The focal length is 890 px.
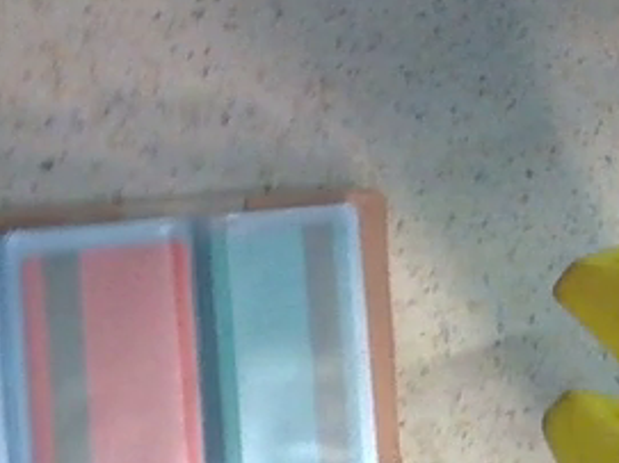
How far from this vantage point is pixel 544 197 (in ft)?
1.243

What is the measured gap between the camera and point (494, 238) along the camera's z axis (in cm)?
36.1

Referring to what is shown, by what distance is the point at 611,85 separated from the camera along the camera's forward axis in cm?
40.5

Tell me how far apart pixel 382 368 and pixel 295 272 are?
0.051 metres

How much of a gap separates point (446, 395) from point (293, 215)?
3.97 inches

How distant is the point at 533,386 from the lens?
1.227ft

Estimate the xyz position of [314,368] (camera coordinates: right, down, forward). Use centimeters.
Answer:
(0.0, 4.3, 29.4)

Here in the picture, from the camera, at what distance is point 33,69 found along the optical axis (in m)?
0.244

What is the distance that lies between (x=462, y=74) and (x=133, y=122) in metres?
0.143

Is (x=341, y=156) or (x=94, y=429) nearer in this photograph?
(x=94, y=429)

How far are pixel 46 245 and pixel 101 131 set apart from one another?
0.041 m

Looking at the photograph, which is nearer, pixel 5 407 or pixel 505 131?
pixel 5 407

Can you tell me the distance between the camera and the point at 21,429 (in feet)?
0.758

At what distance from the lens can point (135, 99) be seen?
10.42 inches

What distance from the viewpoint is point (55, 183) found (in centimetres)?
24.9

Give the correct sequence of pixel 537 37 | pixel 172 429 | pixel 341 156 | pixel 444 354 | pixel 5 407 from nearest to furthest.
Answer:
pixel 5 407 < pixel 172 429 < pixel 341 156 < pixel 444 354 < pixel 537 37

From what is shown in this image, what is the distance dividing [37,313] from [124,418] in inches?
1.58

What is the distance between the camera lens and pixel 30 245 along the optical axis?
23.4cm

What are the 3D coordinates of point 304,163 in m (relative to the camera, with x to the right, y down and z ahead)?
(-0.002, -0.023, 0.304)

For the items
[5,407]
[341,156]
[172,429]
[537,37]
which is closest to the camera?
[5,407]

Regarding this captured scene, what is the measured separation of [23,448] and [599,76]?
28.9 cm

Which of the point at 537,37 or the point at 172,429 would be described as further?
the point at 537,37

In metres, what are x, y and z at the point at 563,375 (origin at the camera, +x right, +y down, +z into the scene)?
(0.099, 0.057, 0.384)
